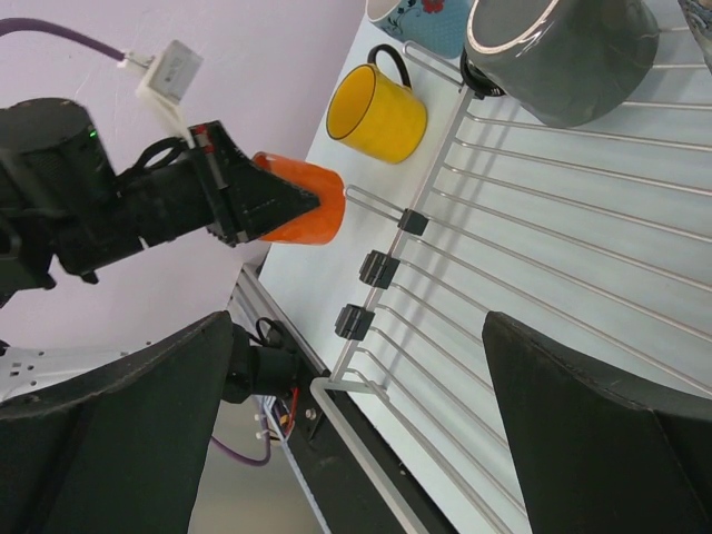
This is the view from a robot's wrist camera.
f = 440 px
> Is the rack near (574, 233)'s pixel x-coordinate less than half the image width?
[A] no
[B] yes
A
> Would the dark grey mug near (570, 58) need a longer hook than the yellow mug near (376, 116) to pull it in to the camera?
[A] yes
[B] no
B
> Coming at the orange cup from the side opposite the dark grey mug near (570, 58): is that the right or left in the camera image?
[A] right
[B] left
B
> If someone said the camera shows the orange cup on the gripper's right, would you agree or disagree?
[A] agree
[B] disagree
B
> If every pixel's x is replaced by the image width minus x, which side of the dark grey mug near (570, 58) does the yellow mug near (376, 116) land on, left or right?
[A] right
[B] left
A
